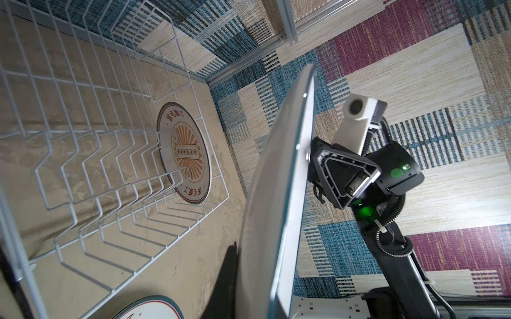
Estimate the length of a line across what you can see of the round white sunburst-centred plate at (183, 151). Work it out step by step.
Physical size ≈ 18.9 cm
Edge pixels: (167, 103), (199, 202)
Apparent size = √((199 - 167)² + (202 - 103)²) = 104 px
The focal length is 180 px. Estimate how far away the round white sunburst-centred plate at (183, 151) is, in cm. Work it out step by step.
Depth = focal length × physical size / apparent size = 180 × 18.9 / 104 = 32.7 cm
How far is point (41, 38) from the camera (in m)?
0.28
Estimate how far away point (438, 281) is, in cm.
60.6
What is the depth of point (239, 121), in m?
0.80
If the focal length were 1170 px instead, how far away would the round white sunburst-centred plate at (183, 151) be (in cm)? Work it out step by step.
Depth = focal length × physical size / apparent size = 1170 × 18.9 / 104 = 212.6 cm
